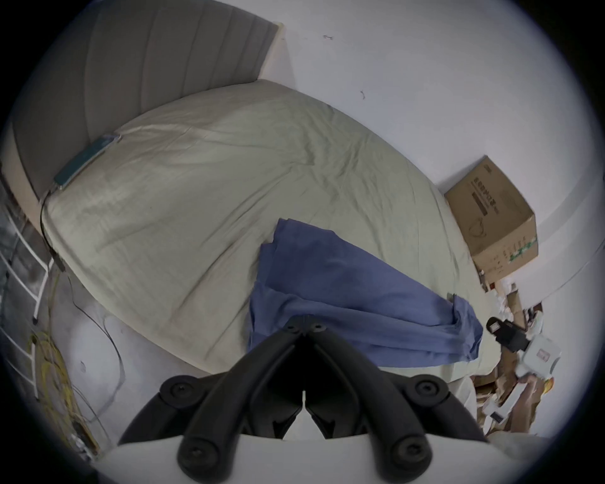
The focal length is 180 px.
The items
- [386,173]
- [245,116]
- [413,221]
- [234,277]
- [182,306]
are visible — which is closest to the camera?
[182,306]

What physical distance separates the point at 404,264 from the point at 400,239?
0.070 metres

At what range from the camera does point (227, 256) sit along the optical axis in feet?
0.619

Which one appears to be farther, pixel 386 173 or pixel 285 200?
pixel 386 173

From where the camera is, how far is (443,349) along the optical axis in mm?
247

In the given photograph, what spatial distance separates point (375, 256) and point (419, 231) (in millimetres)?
280

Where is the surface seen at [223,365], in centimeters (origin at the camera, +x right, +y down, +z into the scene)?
(-7.4, 11.6, 13.2)

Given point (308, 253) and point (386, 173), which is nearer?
point (308, 253)

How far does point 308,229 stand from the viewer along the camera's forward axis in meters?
0.252

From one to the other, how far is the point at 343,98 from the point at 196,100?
0.804 m

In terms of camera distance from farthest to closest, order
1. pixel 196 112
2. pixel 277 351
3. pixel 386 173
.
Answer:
pixel 386 173, pixel 196 112, pixel 277 351

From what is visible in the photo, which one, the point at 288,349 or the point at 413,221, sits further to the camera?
the point at 413,221

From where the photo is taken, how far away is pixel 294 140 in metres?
0.393

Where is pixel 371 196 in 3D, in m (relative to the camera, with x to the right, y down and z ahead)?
(0.164, -0.111, 0.403)

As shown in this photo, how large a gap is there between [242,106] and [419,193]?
0.741 meters

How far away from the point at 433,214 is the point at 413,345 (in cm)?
59.8

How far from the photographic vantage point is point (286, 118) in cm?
45.8

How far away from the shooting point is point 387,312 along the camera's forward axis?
0.244 m

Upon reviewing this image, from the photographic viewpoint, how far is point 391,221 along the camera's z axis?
15.43 inches

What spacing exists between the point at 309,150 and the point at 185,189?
0.298 meters

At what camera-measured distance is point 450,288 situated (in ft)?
1.301

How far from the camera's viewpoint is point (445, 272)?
0.423 metres

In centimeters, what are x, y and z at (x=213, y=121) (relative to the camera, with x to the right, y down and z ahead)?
(-20.3, -27.8, 31.5)
